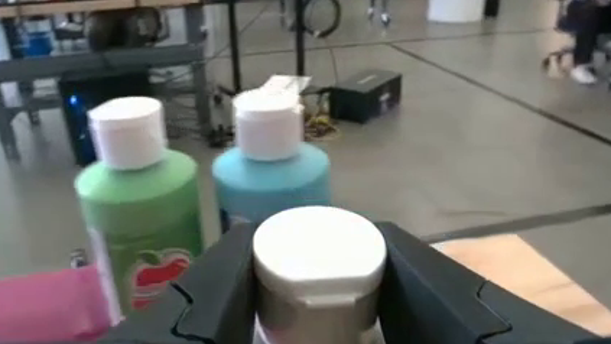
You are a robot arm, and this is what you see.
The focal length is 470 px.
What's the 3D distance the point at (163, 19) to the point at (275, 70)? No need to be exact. 3 feet.
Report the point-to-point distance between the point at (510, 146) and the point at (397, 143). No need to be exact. 2 feet.
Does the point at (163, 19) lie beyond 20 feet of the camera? No.
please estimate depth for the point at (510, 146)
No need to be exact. 8 feet.
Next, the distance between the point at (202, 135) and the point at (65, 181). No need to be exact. 3 feet.
